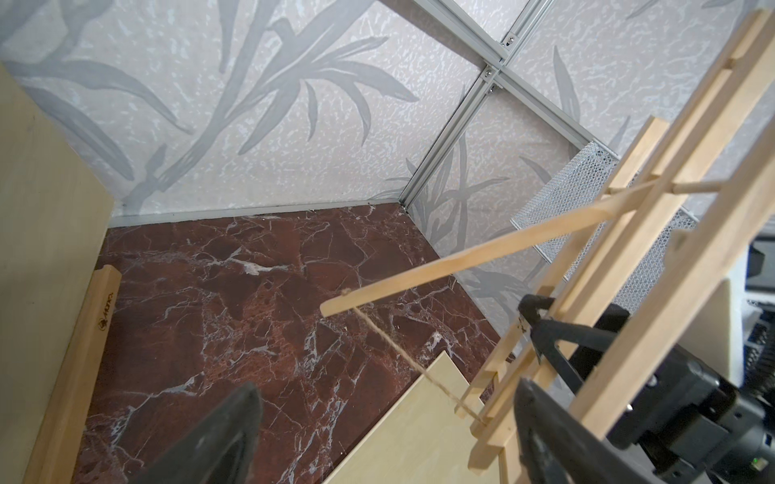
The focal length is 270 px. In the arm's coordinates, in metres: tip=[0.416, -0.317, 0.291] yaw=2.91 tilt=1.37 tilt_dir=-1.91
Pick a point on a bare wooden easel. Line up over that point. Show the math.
Bare wooden easel: at (676, 163)
Spot straight below the gripper: below the image
Offset right in the image ≈ 0.130 m
Offset up in the image ≈ 0.105 m
Image right, in the arm's axes = (cos(yaw), sin(yaw)) = (cos(2.91), sin(2.91)) = (-0.973, 0.230)
Image up, in the arm's axes = (-sin(yaw), cos(yaw)) = (-0.230, -0.973)
Move = offset right × image right + offset up × image up = 0.130 × (-0.973, 0.230) + 0.105 × (-0.230, -0.973) = (-0.151, -0.072) m
Target = tip + move = (0.416, -0.317) + (-0.151, -0.072) = (0.265, -0.389) m
Distance to move = √((-0.151)² + (-0.072)²) = 0.167 m
Lined up already (within 0.02 m)? 0.167 ≥ 0.02, so no
